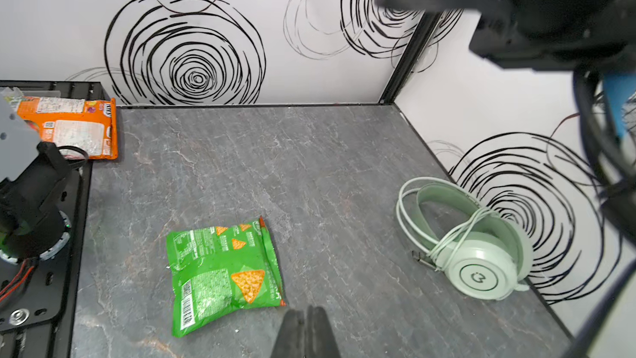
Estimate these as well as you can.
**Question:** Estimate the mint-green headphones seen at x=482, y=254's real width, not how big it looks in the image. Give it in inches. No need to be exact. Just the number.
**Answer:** 5

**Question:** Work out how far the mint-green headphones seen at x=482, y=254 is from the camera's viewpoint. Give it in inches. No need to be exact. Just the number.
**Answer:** 17

